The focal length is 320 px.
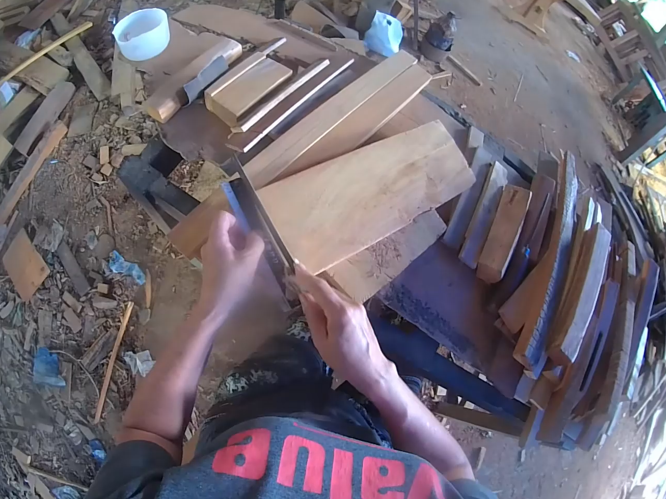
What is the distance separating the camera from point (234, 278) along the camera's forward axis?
0.343 m

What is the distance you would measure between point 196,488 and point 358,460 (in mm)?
149

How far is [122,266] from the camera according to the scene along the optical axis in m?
1.010

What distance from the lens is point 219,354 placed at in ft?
3.258

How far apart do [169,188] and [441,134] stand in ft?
1.581

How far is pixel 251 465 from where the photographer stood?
21.0cm

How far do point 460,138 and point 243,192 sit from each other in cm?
45.2

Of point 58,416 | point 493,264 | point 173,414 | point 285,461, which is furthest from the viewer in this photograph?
point 58,416

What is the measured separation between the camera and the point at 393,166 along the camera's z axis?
487mm

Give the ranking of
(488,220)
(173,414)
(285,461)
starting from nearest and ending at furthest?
(285,461)
(173,414)
(488,220)

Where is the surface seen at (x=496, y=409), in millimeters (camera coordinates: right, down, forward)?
(302, 285, 468)

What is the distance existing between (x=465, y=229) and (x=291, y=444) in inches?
16.42

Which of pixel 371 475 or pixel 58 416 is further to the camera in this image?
pixel 58 416

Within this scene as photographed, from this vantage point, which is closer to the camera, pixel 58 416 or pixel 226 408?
pixel 226 408

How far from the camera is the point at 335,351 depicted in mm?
330

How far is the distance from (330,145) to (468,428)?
1.241 m

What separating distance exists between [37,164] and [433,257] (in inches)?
64.04

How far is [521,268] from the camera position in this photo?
0.471 metres

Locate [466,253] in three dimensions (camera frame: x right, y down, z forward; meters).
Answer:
(0.214, 0.008, 0.479)

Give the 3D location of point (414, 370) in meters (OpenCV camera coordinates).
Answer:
(0.130, 0.188, 0.465)

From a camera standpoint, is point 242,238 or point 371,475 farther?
point 242,238

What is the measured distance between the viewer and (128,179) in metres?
0.443

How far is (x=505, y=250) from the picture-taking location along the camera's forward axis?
467 millimetres
